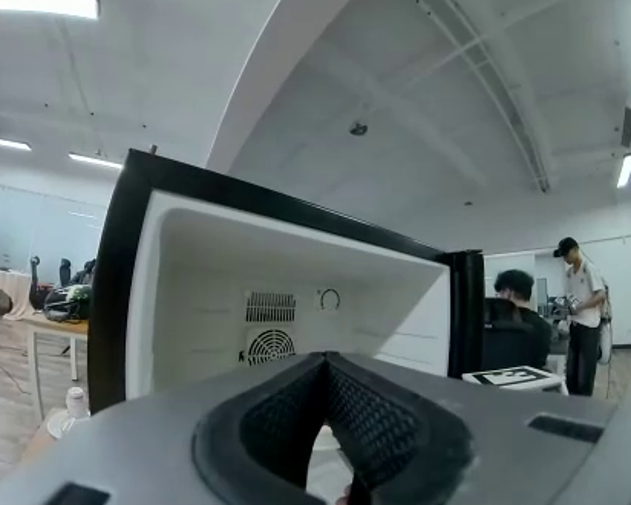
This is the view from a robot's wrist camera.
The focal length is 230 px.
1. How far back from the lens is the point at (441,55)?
About 167.8 centimeters
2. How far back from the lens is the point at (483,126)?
About 247.1 centimeters
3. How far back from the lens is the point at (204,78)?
About 219.9 centimeters
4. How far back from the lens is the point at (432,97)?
About 221.3 centimeters
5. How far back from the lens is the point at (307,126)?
About 288.9 centimeters
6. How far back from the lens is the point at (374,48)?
About 174.4 centimeters
